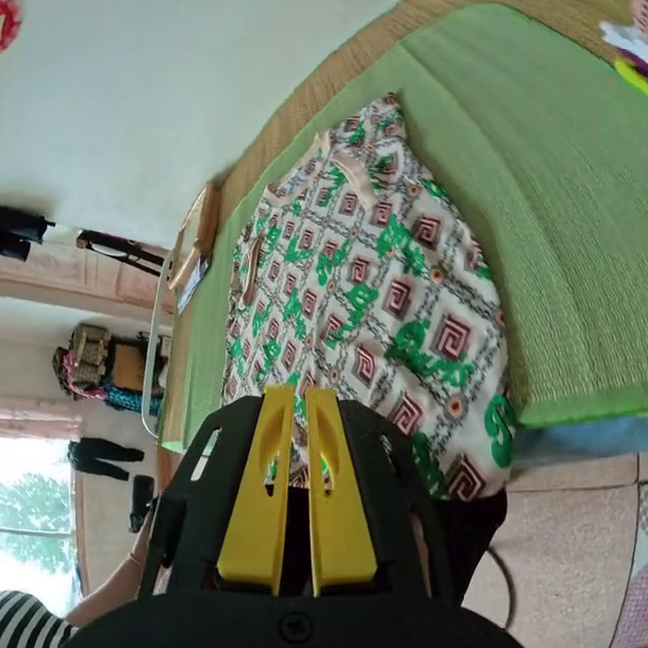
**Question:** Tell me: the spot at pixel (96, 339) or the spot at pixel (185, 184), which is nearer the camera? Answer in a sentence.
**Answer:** Measured from the camera, the closer of the spot at pixel (96, 339) and the spot at pixel (185, 184) is the spot at pixel (185, 184).

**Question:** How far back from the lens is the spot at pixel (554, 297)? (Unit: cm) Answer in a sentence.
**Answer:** The z-distance from the camera to the spot at pixel (554, 297) is 22.3 centimeters.

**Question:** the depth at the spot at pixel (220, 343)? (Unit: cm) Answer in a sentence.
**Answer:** The distance between the camera and the spot at pixel (220, 343) comes out to 79.4 centimeters.

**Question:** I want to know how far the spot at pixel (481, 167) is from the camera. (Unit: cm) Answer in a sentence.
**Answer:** From the look of it, the spot at pixel (481, 167) is 31.7 centimeters from the camera.

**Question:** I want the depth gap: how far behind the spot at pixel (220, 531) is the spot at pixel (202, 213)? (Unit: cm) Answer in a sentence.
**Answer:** The additional distance from the camera to the spot at pixel (202, 213), beyond the spot at pixel (220, 531), is 100.4 centimeters.

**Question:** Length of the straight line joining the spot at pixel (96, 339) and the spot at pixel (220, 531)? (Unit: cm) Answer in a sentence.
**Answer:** The real-world distance between the spot at pixel (96, 339) and the spot at pixel (220, 531) is approximately 299.2 centimeters.

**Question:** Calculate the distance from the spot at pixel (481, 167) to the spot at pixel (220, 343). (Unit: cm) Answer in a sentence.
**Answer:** The spot at pixel (481, 167) and the spot at pixel (220, 343) sit about 71.0 centimeters from each other.

